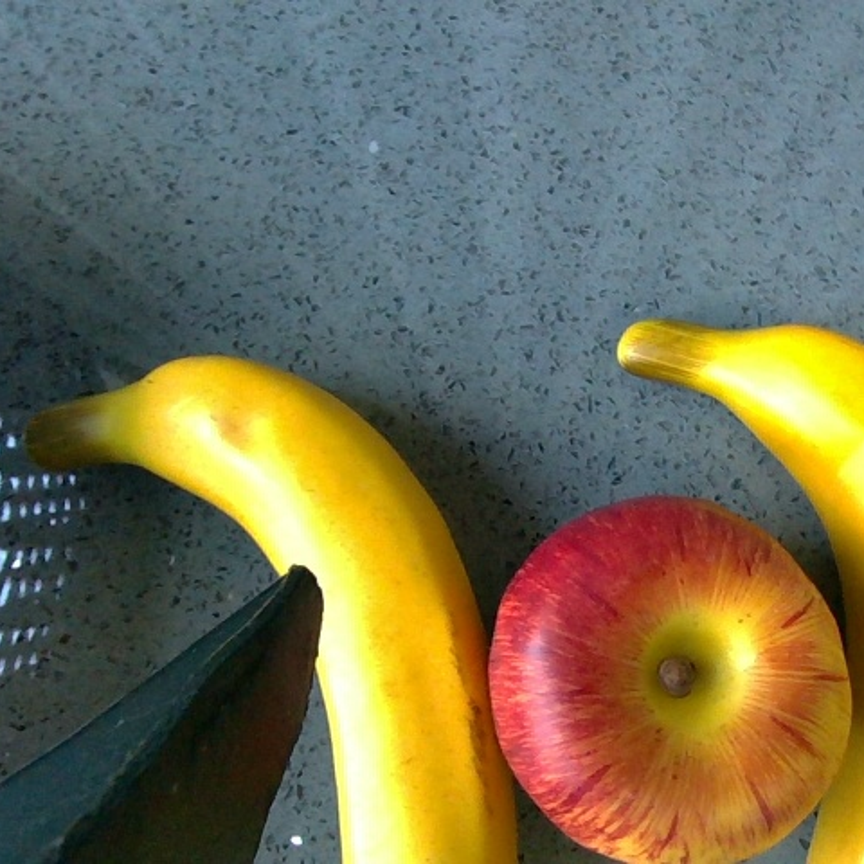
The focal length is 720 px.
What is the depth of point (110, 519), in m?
0.193
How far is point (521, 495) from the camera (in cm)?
19.7
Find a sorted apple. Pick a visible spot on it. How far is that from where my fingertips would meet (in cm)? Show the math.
Where the fingertips would meet: pixel (604, 592), depth ≈ 10.2 cm
Sorted apple: pixel (672, 684), depth ≈ 13.0 cm
Ahead = object depth − fingertip depth = 13.0 − 10.2 = 2.8 cm
Right of the fingertips ≈ 1.5 cm
Down from the fingertips ≈ 2.3 cm
Total distance = √(ahead² + right² + down²) = √(2.8² + 1.5² + 2.3²) = 3.9 cm
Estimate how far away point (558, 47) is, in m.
0.227
